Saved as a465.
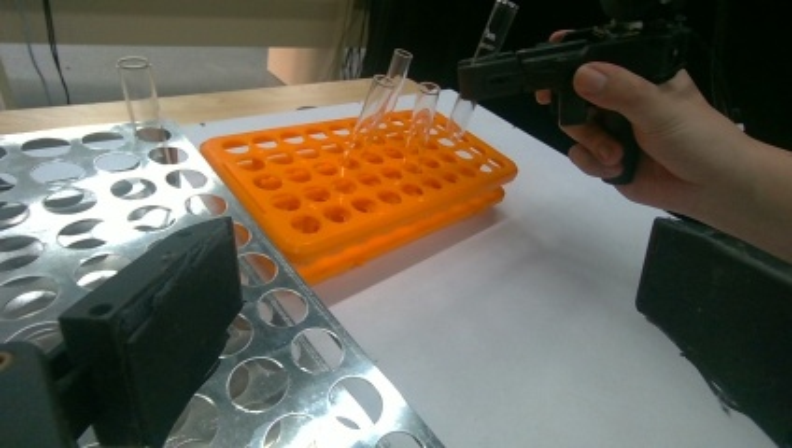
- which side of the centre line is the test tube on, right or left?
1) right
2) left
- 2
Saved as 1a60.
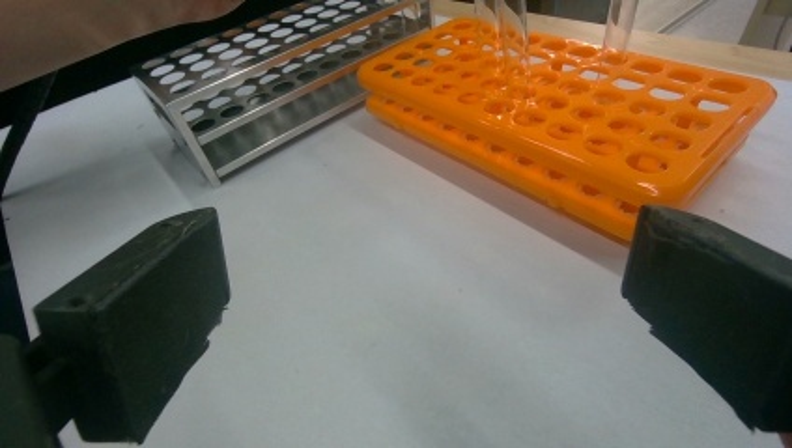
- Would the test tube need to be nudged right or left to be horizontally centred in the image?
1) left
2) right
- 1
